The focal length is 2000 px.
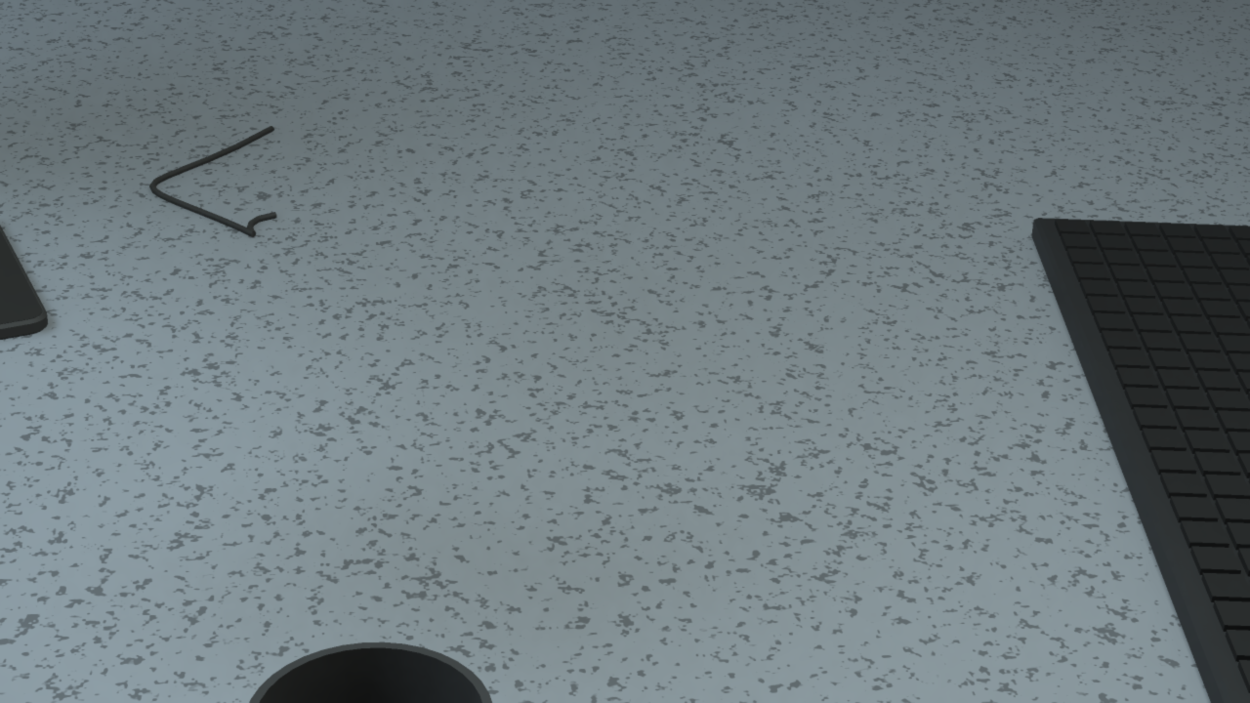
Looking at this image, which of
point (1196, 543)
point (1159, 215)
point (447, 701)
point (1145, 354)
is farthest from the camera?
point (1159, 215)

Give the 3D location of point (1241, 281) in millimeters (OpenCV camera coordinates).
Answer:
(317, -36, 1030)

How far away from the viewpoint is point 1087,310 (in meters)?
1.00

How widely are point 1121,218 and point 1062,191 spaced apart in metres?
0.04

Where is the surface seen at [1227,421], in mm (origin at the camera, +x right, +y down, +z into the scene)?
(270, 31, 899)

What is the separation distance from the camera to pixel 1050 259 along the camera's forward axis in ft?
3.47

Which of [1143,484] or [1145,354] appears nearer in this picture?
[1143,484]

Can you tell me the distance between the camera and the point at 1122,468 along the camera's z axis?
886mm

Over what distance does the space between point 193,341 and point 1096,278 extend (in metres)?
0.46

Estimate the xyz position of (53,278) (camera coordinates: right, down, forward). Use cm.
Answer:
(-29.3, -3.7, 102.6)

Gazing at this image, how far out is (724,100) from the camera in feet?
4.22

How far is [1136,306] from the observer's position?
3.282ft

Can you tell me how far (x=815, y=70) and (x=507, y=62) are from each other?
8.12 inches

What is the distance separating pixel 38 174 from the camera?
3.753ft

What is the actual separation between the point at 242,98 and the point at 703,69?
303mm

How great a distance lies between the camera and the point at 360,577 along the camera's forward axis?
2.619 ft

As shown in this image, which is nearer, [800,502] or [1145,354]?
[800,502]

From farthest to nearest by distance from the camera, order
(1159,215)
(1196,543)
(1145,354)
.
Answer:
(1159,215) → (1145,354) → (1196,543)

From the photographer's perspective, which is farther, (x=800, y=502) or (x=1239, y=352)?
(x=1239, y=352)

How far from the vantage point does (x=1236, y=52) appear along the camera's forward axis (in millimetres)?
1402

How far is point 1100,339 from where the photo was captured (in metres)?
0.97

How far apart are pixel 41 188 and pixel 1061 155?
601 mm

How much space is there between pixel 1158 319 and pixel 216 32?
2.271ft
